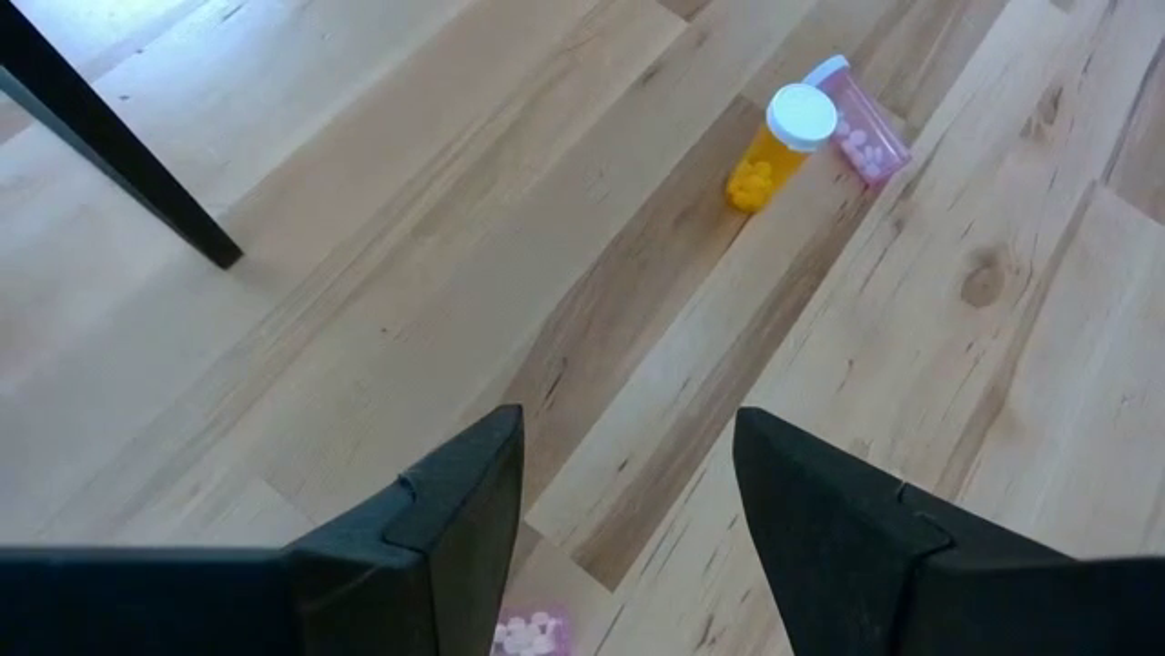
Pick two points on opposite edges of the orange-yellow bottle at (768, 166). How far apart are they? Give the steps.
True size ≈ 6.3 cm
Endpoints: (740, 208), (818, 92)
Apparent size = √((818 − 740)² + (208 − 92)²) = 140 px
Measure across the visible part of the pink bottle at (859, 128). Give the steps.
True size ≈ 6.4 cm
Endpoints: (817, 68), (891, 174)
Apparent size = √((891 − 817)² + (174 − 68)²) = 129 px
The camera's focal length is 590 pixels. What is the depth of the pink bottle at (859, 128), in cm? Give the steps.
Depth = focal length × true size / apparent size = 590 × 6.4 / 129 = 29.3 cm
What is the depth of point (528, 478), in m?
0.24
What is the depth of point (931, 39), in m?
0.34
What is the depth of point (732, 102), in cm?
30.5
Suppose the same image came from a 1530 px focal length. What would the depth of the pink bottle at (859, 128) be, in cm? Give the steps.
Depth = focal length × true size / apparent size = 1530 × 6.4 / 129 = 75.9 cm
